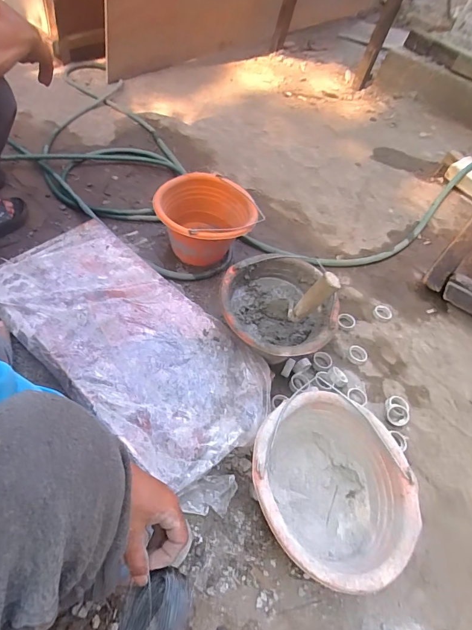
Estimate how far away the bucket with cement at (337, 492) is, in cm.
61.6
